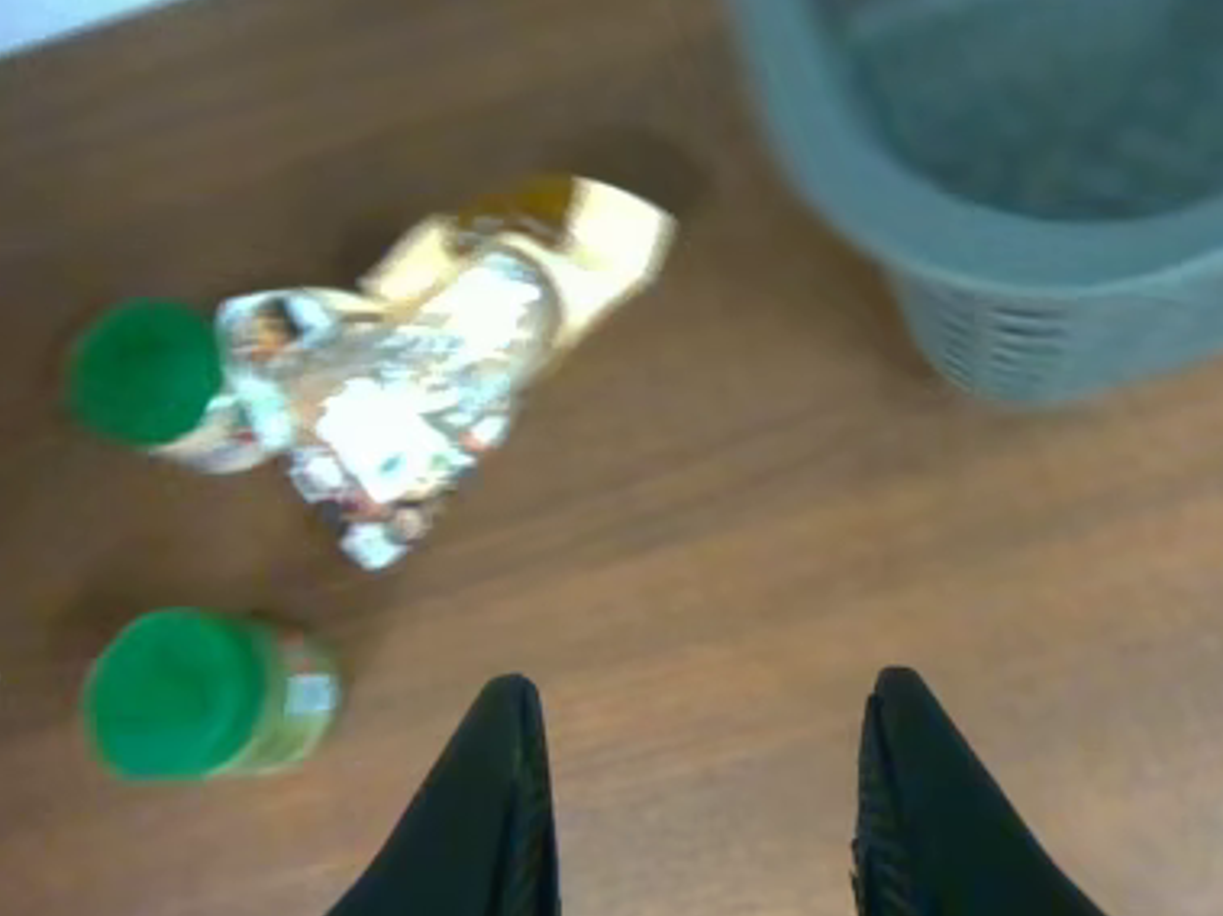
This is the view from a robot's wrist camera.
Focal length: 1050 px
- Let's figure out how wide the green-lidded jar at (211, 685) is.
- 6.4 centimetres
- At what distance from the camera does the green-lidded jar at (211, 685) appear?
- 41.8 centimetres
